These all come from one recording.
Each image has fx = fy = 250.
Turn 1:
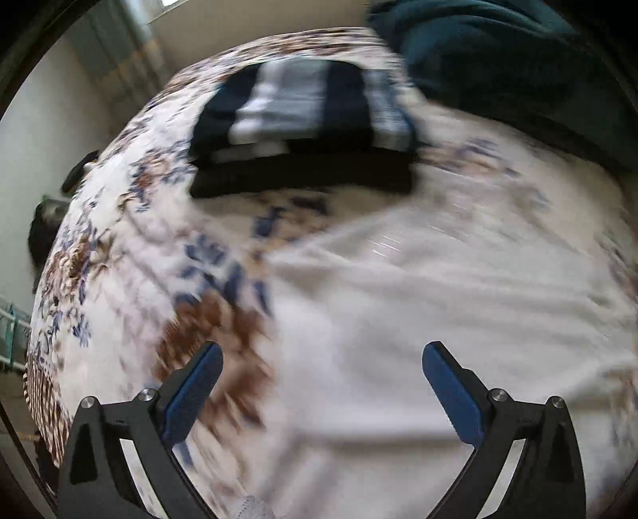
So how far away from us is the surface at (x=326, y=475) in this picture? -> 16.8 centimetres
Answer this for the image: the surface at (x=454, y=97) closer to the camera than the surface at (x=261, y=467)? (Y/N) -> N
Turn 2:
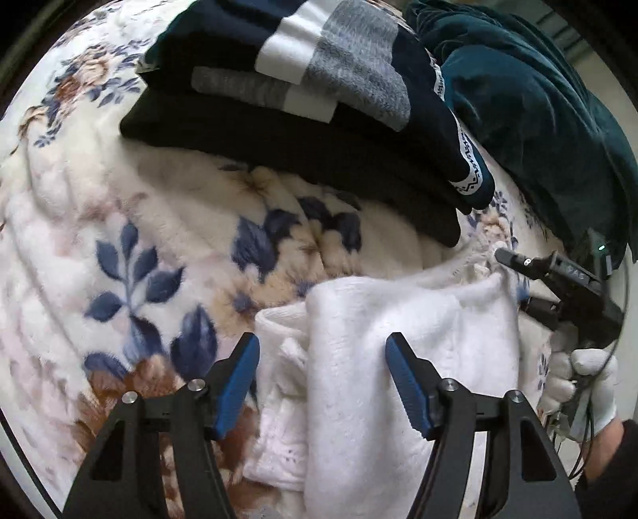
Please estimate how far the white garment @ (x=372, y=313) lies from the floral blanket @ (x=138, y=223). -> 16.6 centimetres
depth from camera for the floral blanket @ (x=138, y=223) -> 13.4 centimetres
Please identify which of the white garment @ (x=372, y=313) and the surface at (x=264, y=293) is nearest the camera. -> the white garment @ (x=372, y=313)
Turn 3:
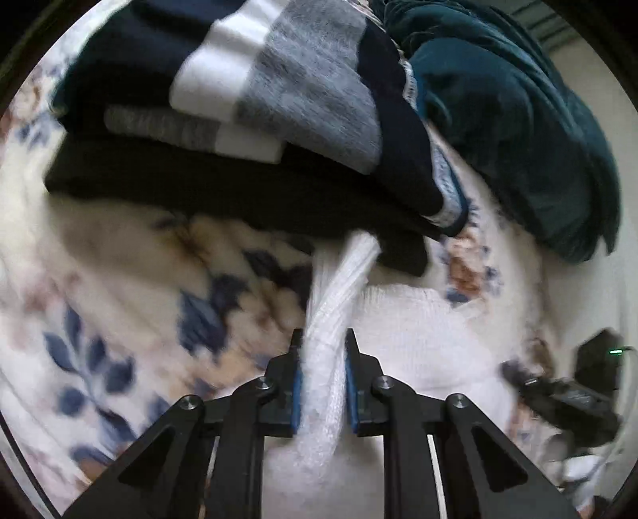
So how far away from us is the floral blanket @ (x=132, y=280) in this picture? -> 10.3 centimetres
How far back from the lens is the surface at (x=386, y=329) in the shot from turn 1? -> 22.6 centimetres
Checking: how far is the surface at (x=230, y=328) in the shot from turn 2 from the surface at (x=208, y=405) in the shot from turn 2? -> 7.6 centimetres
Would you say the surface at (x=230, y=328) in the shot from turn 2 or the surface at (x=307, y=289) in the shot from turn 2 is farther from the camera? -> the surface at (x=307, y=289) in the shot from turn 2
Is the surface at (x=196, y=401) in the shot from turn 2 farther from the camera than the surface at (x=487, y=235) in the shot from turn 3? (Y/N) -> N
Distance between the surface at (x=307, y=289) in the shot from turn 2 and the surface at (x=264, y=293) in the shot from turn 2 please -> 2.9 centimetres
